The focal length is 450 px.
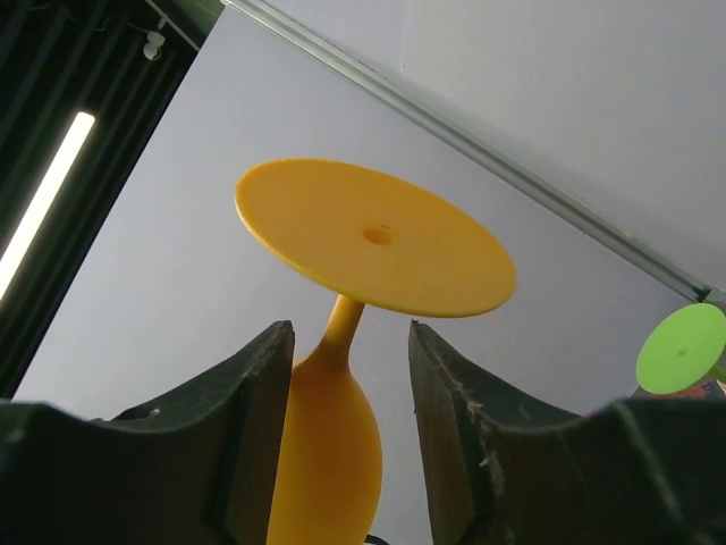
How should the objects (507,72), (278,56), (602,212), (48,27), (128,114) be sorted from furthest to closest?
1. (128,114)
2. (48,27)
3. (278,56)
4. (602,212)
5. (507,72)

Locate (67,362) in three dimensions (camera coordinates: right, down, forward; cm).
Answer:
(-55.6, 16.3, 84.7)

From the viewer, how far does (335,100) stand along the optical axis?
75.4 centimetres

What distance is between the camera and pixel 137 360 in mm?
834

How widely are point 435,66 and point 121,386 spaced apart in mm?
777

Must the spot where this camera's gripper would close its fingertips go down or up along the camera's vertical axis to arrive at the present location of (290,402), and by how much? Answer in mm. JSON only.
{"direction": "down", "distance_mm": 21}

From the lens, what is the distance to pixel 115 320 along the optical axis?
0.828 m

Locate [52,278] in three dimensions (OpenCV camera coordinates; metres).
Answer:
(-1.809, 0.007, 2.624)

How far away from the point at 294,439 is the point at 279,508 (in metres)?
0.021

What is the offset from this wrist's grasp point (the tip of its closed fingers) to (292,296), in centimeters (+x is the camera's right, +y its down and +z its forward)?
(-11.3, 1.6, 64.1)

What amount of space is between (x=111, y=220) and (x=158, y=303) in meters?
0.173

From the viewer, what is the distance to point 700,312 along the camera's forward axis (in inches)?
12.43

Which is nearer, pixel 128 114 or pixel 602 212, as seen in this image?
pixel 602 212

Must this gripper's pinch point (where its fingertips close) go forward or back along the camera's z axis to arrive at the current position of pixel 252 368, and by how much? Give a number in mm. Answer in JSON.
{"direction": "back", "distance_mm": 50}

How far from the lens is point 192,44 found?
92.00 inches

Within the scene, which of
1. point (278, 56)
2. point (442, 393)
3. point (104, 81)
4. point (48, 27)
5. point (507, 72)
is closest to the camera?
point (442, 393)

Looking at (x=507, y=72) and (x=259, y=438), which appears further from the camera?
(x=507, y=72)

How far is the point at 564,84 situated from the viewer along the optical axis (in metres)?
0.422

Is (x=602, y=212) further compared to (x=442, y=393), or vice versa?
(x=602, y=212)

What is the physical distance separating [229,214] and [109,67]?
1.886 meters

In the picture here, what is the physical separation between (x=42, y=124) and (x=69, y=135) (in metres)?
0.164

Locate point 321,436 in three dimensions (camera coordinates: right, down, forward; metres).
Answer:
(-0.011, 0.050, 0.141)

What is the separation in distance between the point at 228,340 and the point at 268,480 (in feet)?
2.423

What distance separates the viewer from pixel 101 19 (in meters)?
1.926

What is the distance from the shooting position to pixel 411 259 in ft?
0.356

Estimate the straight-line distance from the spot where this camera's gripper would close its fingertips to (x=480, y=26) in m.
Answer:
0.390

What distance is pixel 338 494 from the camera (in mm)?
144
